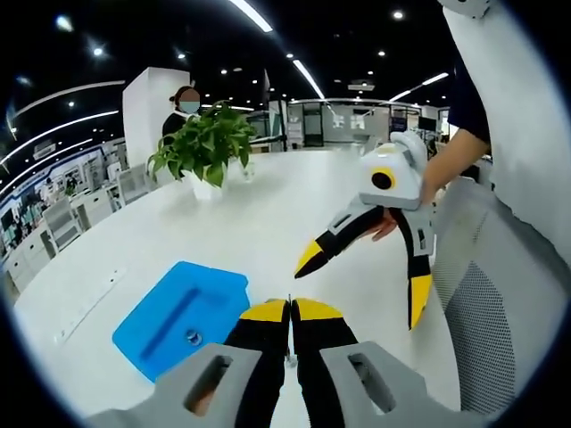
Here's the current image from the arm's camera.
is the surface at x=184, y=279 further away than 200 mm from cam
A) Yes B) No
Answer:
A)
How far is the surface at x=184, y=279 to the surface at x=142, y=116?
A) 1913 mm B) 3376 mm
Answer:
B)
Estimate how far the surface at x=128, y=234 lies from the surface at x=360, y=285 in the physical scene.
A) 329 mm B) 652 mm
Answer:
B)
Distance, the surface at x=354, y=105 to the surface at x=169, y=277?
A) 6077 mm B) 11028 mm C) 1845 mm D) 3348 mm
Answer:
A)
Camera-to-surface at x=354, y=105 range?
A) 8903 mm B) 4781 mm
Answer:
B)
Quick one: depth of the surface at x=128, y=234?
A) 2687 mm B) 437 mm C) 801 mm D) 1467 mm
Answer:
B)
